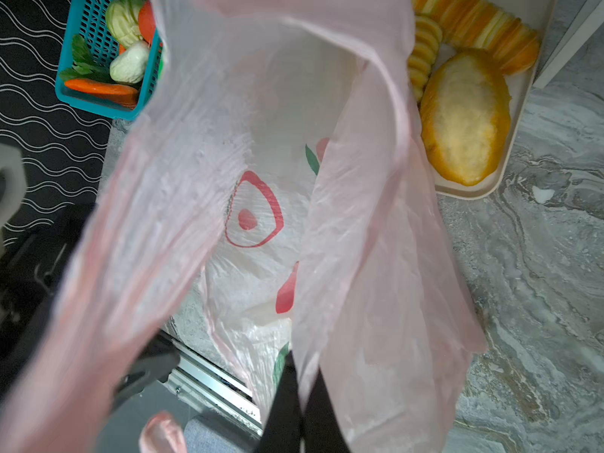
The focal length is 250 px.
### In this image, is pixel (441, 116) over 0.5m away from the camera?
no

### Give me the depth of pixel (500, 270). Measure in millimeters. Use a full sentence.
The z-distance from the camera to pixel (500, 270) is 315mm.

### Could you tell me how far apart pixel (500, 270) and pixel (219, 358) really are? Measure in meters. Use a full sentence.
The direct distance between pixel (500, 270) and pixel (219, 358) works out to 0.461m.

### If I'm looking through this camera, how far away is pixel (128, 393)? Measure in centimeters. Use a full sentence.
Seen from the camera, pixel (128, 393) lies at a depth of 11.5cm.

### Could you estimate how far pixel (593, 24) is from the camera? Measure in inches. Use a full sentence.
From where the picture was taken, pixel (593, 24) is about 8.0in away.

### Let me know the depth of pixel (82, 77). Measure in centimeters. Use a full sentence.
Pixel (82, 77) sits 50.3cm from the camera.

